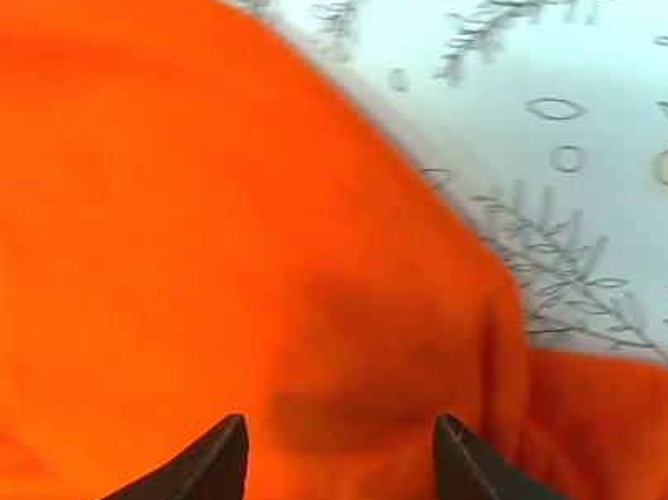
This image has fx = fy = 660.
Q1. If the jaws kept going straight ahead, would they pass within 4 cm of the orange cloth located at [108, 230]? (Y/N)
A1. N.

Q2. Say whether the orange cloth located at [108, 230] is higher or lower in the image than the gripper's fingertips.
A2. Higher.

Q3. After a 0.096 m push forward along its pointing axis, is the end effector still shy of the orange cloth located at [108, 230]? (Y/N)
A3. N.

